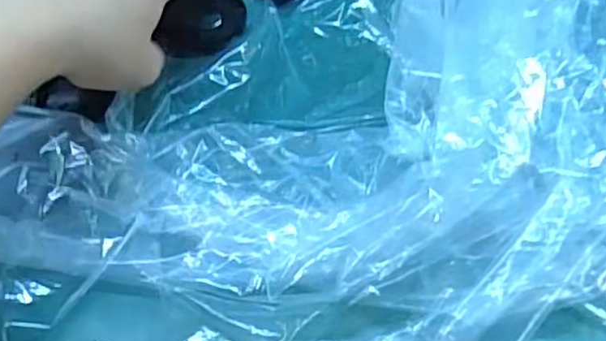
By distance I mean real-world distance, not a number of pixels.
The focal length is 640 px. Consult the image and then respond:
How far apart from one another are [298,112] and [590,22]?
0.487ft

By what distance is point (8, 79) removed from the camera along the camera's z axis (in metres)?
0.265

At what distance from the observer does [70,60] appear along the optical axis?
0.944 feet

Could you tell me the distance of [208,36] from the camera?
396mm

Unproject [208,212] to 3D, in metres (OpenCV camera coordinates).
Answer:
(-0.047, 0.021, 0.313)

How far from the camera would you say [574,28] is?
1.019 feet

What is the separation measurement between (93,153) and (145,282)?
8.3 cm

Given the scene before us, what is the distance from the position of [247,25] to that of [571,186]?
0.214 m

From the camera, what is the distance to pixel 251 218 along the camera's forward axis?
12.34 inches

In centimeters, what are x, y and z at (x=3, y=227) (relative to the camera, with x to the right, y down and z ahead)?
(-14.9, 2.9, 30.9)

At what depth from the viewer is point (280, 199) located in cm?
31.9

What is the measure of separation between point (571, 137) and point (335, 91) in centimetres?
12.8

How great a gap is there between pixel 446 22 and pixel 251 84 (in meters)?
0.115

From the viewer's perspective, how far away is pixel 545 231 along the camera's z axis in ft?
0.912

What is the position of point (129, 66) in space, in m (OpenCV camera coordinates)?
(-0.085, -0.051, 0.313)

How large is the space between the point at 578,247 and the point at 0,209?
27.0cm

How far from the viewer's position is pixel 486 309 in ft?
0.907

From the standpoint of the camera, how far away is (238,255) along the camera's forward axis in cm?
29.4
